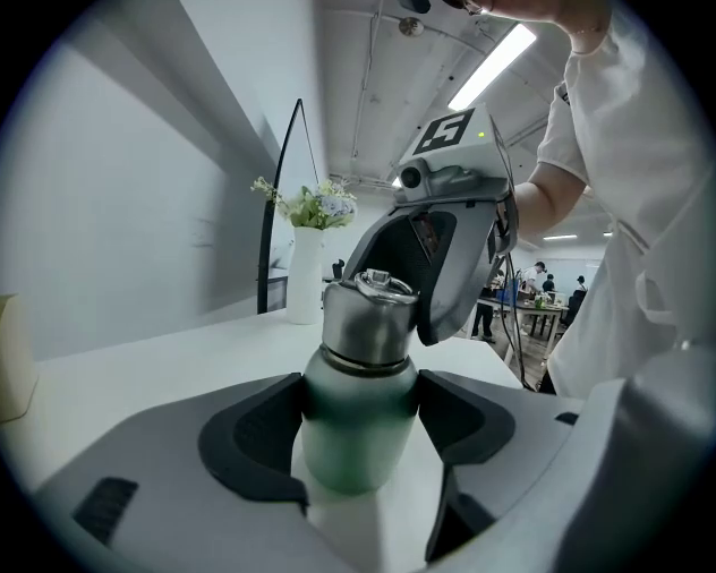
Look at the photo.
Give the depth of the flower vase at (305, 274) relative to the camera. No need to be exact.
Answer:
The depth is 41 centimeters.
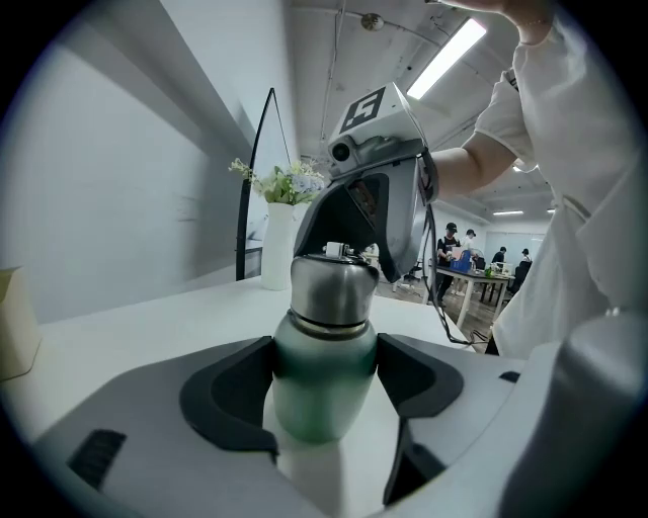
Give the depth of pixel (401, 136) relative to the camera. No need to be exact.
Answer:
The depth is 11 centimeters.
